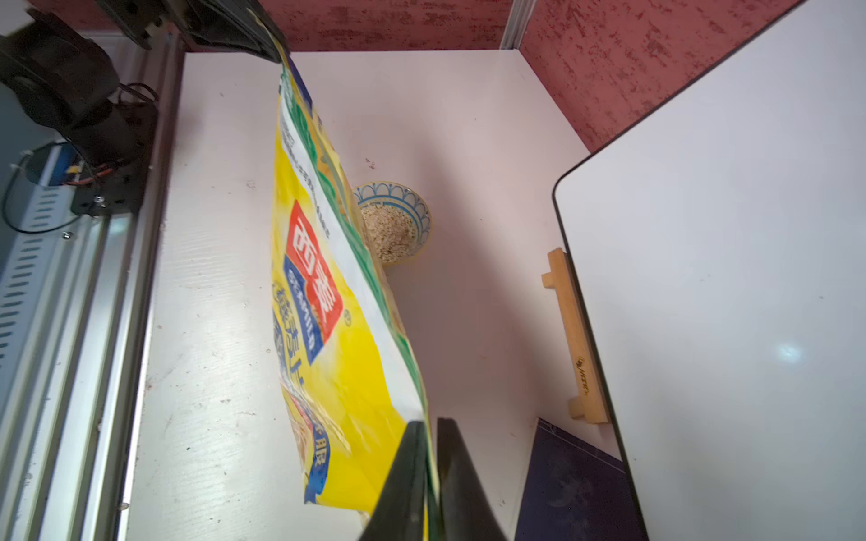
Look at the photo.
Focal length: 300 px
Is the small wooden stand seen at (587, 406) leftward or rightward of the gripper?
right
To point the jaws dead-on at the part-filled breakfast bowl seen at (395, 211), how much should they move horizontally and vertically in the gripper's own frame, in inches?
left 1.9, then down 1.4
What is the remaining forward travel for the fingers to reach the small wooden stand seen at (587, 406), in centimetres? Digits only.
15.7
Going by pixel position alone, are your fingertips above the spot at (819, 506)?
yes
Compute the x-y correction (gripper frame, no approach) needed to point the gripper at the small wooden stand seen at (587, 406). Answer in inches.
right 6.4, then down 6.8
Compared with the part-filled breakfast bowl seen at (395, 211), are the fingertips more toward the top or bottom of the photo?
bottom
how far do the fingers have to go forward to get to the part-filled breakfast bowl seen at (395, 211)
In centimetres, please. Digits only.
33.6
